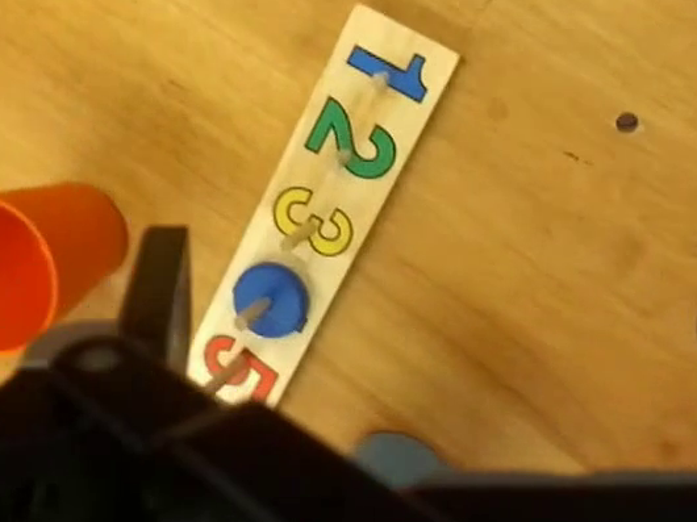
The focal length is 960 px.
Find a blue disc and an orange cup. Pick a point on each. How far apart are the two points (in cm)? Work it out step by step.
Blue disc: at (270, 283), depth ≈ 47.2 cm
Orange cup: at (0, 253), depth ≈ 51.0 cm
Offset in the image plane ≈ 14.3 cm
Depth offset = 51.0 − 47.2 = 3.8 cm
Distance = √(offset in the image plane² + depth offset²) = √(14.3² + 3.8²) = 14.8 cm
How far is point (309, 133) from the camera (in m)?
0.462
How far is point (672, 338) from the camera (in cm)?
42.8
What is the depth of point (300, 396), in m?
0.499
